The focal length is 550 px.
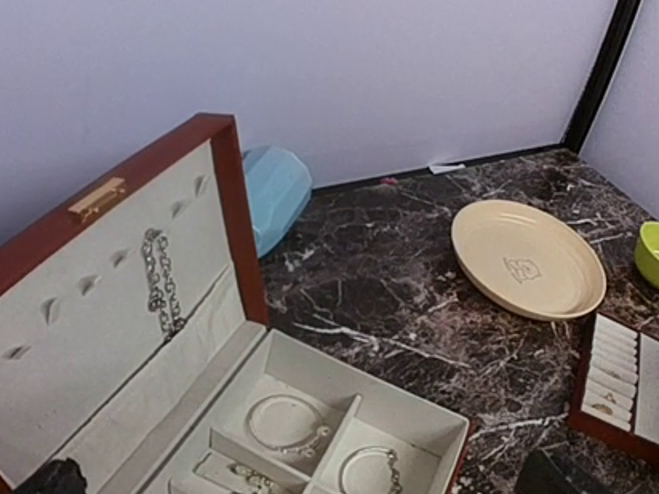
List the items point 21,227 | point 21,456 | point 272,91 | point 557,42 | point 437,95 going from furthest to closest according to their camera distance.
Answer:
point 557,42, point 437,95, point 272,91, point 21,227, point 21,456

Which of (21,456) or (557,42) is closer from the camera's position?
(21,456)

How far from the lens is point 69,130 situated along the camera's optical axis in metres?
0.476

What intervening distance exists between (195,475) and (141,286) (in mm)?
157

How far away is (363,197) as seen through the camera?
0.680 metres

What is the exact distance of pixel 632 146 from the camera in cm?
87.6

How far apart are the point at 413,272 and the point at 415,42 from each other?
278 millimetres

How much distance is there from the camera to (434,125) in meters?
0.747

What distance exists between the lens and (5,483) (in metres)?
0.204

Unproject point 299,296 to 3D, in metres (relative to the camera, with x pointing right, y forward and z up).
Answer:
(-0.028, 0.531, -0.048)

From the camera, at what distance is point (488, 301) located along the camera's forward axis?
22.67 inches

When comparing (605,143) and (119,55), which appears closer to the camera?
(119,55)

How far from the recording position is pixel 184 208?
12.65 inches

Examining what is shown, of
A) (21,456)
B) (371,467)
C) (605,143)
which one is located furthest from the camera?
(605,143)

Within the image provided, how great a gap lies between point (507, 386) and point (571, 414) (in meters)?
0.068

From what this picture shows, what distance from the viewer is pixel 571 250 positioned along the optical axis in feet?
2.131

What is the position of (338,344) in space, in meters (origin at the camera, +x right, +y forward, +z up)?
(0.008, 0.494, -0.088)

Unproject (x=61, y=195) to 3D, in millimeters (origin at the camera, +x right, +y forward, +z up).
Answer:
(-274, 514, 49)

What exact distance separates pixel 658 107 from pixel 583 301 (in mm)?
464

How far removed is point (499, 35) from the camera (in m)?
0.698

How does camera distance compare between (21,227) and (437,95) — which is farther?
(437,95)

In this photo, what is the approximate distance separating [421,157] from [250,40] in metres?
0.344

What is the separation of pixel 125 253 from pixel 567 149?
2.771 feet
